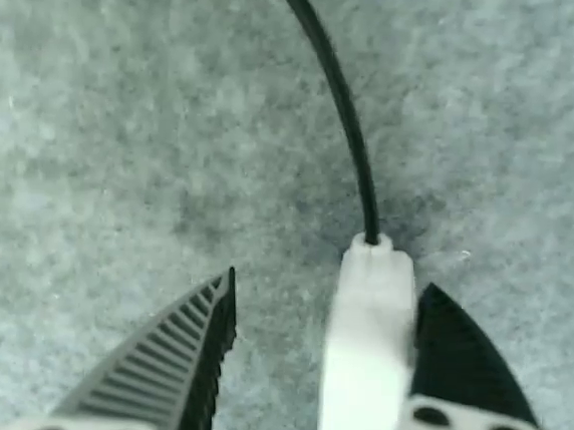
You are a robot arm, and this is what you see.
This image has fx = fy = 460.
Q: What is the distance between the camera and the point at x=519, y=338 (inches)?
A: 5.1 in.
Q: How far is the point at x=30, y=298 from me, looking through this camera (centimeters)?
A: 11.8 cm.
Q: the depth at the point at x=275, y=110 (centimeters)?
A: 9.7 cm.
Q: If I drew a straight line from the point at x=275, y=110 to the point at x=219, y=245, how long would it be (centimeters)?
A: 3.6 cm.
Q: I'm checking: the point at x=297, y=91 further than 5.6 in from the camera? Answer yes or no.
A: No.
